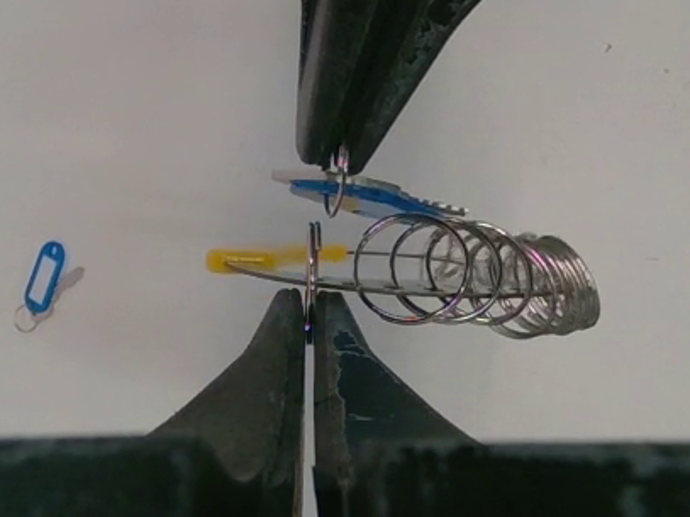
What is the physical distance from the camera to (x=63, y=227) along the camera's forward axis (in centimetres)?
47.1

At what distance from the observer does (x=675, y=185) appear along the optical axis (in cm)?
31.0

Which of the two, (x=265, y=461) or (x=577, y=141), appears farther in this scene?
(x=577, y=141)

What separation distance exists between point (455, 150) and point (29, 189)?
299mm

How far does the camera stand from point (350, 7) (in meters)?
0.102

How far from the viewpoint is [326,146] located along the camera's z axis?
12.9 cm

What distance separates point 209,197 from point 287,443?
1.164 feet

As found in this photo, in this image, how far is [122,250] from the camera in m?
0.446

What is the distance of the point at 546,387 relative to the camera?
33.0cm

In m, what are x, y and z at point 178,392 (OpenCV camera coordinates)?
(-0.095, 0.076, 0.420)

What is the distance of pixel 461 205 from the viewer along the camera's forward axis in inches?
13.83

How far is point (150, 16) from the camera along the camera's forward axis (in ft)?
1.476

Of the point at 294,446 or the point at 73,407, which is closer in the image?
the point at 294,446

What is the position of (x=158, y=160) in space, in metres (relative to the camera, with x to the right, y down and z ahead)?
(-0.114, -0.060, 0.439)

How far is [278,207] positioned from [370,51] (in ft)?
0.955

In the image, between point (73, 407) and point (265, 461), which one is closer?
point (265, 461)

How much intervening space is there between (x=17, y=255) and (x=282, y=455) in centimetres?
47.0

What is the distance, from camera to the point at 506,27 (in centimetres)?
34.6

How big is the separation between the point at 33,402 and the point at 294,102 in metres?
0.261

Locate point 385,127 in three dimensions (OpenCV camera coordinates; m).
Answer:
(0.007, -0.023, 0.126)

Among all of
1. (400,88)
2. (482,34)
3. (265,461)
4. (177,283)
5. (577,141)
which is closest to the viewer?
(265,461)

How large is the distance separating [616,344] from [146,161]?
28.5 cm

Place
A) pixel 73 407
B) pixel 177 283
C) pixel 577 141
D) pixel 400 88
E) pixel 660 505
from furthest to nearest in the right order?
pixel 73 407
pixel 177 283
pixel 577 141
pixel 400 88
pixel 660 505
